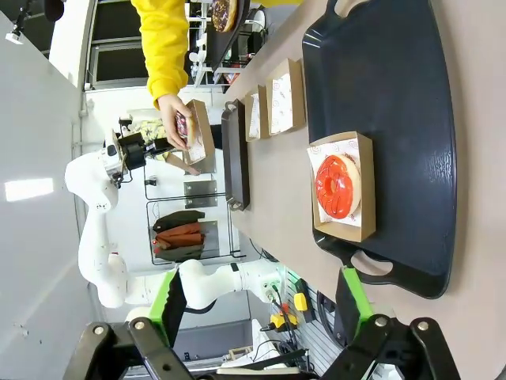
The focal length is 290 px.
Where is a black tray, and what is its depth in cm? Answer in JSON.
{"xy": [375, 67], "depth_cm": 33.4}
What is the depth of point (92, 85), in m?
3.800
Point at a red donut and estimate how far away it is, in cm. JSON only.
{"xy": [337, 177], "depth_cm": 39.4}
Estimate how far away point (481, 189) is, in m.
0.214
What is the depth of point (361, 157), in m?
0.346
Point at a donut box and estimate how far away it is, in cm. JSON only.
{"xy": [350, 146], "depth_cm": 37.3}
